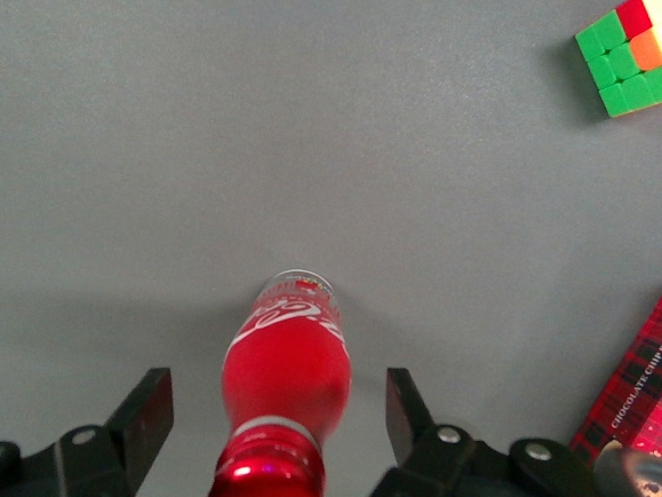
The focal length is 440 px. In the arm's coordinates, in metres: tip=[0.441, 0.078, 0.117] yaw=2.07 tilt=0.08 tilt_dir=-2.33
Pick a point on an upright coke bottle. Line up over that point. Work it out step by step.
Upright coke bottle: pixel (287, 380)
Where the gripper would land: (274, 382)
Offset right in the image ≈ 0.006 m
Offset up in the image ≈ 0.005 m
Image right, in the arm's axes = (cos(yaw), sin(yaw)) = (cos(2.07), sin(2.07)) = (-0.479, 0.878)
Image up, in the arm's axes = (-sin(yaw), cos(yaw)) = (-0.878, -0.479)
Move = offset right · image right + offset up · image up = 0.006 · (-0.479, 0.878) + 0.005 · (-0.878, -0.479) = (-0.007, 0.003) m
Target = tip + move = (0.441, 0.078) + (-0.007, 0.003) = (0.434, 0.081) m
Length of the move = √((-0.007)² + 0.003²) = 0.008 m
Lined up before the move (within 0.02 m)? 0.008 < 0.02, so yes
